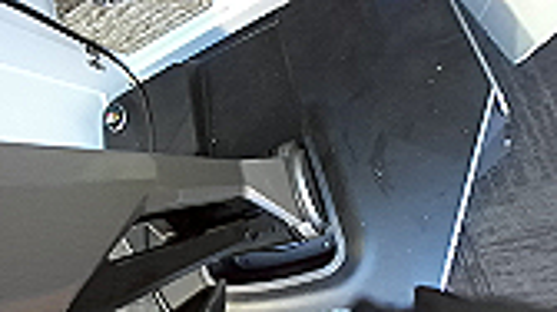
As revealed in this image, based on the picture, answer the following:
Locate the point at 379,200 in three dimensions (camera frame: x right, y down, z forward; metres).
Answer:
(0.141, 0.055, 0.374)

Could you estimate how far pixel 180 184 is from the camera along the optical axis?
0.605 ft

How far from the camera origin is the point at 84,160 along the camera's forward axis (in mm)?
130

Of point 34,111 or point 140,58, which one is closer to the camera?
point 34,111

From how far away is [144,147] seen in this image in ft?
1.798

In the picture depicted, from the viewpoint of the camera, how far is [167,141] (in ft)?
1.741

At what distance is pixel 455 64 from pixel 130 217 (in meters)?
0.404

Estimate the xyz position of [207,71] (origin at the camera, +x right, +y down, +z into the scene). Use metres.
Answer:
(-0.126, -0.174, 0.577)

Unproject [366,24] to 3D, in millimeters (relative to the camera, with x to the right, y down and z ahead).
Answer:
(139, -194, 418)

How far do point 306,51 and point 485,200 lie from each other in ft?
1.550

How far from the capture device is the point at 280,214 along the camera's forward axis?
29.6 centimetres

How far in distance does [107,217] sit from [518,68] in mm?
751

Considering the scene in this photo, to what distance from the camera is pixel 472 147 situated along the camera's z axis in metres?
0.345

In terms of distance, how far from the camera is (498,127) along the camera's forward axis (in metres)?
0.355

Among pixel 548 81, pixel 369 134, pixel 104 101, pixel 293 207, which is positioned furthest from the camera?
pixel 104 101

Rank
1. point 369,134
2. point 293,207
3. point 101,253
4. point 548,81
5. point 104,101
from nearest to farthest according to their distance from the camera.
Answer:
1. point 101,253
2. point 293,207
3. point 369,134
4. point 548,81
5. point 104,101

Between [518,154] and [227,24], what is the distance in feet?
2.389

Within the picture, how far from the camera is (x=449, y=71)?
36.7cm

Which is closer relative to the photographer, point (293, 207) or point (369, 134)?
point (293, 207)

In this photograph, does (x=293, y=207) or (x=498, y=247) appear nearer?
(x=293, y=207)

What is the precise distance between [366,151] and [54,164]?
1.143 feet

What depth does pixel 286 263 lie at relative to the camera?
44.2 centimetres

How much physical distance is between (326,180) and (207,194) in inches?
8.94
